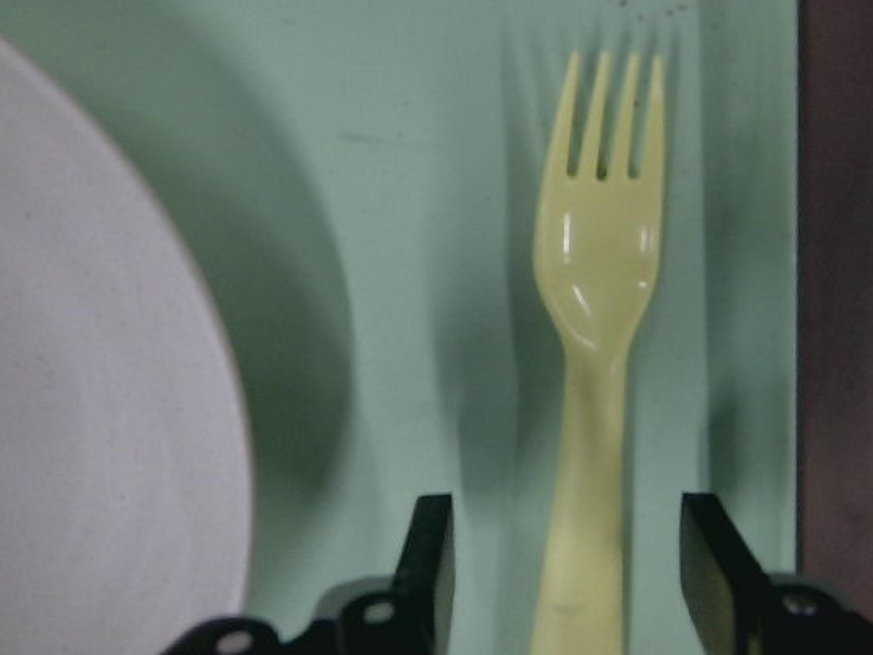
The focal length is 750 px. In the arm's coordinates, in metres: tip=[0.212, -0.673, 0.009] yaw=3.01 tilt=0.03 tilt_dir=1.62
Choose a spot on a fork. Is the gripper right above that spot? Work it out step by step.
Fork: pixel (598, 211)
Going straight down, the gripper lands at: (566, 536)
Gap right in the image: about 0.008 m
Gap up in the image: about 0.070 m
Image right, in the arm's axes = (cos(yaw), sin(yaw)) = (cos(3.01), sin(3.01)) = (-0.991, 0.131)
Image up, in the arm's axes = (-sin(yaw), cos(yaw)) = (-0.131, -0.991)
Move = gap right * image right + gap up * image up = 0.008 * (-0.991, 0.131) + 0.070 * (-0.131, -0.991) = (-0.017, -0.068) m
Target = tip + move = (0.212, -0.673) + (-0.017, -0.068) = (0.195, -0.741) m
Length of the move = sqrt((-0.017)^2 + (-0.068)^2) = 0.070 m
Lined up (within 0.02 m)? 0.070 >= 0.02, so no
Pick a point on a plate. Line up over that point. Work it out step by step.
Plate: pixel (122, 489)
Going straight down, the gripper lands at: (566, 536)
Gap right in the image: about -0.096 m
Gap up in the image: about 0.012 m
Image right, in the arm's axes = (cos(yaw), sin(yaw)) = (cos(3.01), sin(3.01)) = (-0.991, 0.131)
Image up, in the arm's axes = (-sin(yaw), cos(yaw)) = (-0.131, -0.991)
Move = gap right * image right + gap up * image up = -0.096 * (-0.991, 0.131) + 0.012 * (-0.131, -0.991) = (0.094, -0.024) m
Target = tip + move = (0.212, -0.673) + (0.094, -0.024) = (0.306, -0.697) m
Length of the move = sqrt(0.094^2 + (-0.024)^2) = 0.097 m
Lined up before the move (within 0.02 m)? 0.097 >= 0.02, so no
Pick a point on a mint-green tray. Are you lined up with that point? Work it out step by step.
Mint-green tray: pixel (322, 60)
Going straight down, the gripper lands at: (566, 536)
Gap right in the image: about -0.047 m
Gap up in the image: about 0.101 m
Image right, in the arm's axes = (cos(yaw), sin(yaw)) = (cos(3.01), sin(3.01)) = (-0.991, 0.131)
Image up, in the arm's axes = (-sin(yaw), cos(yaw)) = (-0.131, -0.991)
Move = gap right * image right + gap up * image up = -0.047 * (-0.991, 0.131) + 0.101 * (-0.131, -0.991) = (0.033, -0.106) m
Target = tip + move = (0.212, -0.673) + (0.033, -0.106) = (0.245, -0.779) m
Length of the move = sqrt(0.033^2 + (-0.106)^2) = 0.111 m
Lined up (within 0.02 m)? 0.111 >= 0.02, so no
